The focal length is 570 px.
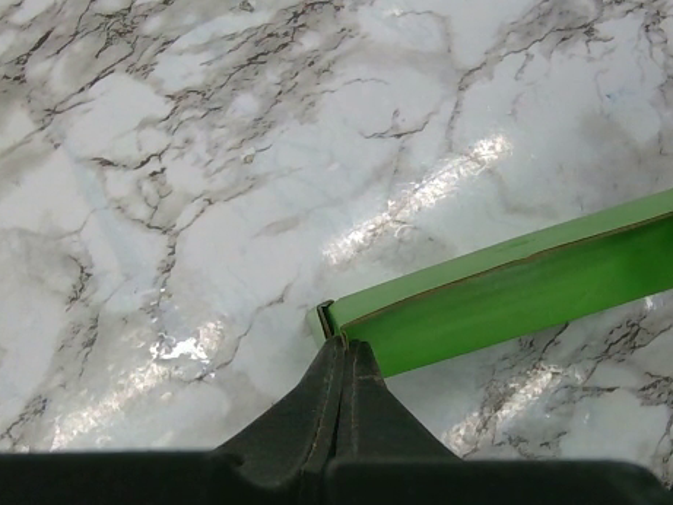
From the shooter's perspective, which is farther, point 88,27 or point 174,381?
point 88,27

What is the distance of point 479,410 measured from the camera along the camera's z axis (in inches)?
8.99

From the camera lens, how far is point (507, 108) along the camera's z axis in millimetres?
256

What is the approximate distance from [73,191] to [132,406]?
8.9 centimetres

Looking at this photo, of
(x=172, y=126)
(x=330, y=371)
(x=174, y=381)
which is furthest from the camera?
(x=172, y=126)

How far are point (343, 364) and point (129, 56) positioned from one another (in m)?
0.19

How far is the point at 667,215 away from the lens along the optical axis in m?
0.16

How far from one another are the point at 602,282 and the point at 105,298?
0.18m

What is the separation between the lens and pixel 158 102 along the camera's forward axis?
0.808 ft

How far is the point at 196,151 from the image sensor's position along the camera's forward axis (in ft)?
0.80

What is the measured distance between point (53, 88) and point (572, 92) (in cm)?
22.5

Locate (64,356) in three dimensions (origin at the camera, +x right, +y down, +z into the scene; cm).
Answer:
(-10.4, 4.0, 22.3)

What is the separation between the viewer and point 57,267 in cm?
23.0

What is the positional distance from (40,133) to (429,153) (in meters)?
0.16

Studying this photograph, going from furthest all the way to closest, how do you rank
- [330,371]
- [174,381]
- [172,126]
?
1. [172,126]
2. [174,381]
3. [330,371]

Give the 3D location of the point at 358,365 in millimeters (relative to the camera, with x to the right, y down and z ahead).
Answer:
(5, 24, 122)

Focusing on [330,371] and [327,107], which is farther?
[327,107]

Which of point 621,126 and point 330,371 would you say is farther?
point 621,126

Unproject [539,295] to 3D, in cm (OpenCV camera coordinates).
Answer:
(5.8, 1.2, 16.1)

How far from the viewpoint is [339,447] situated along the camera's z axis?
0.264ft

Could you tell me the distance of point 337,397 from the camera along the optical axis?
0.10 metres

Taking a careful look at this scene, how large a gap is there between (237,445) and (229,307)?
0.15 m

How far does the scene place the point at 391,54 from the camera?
0.845ft
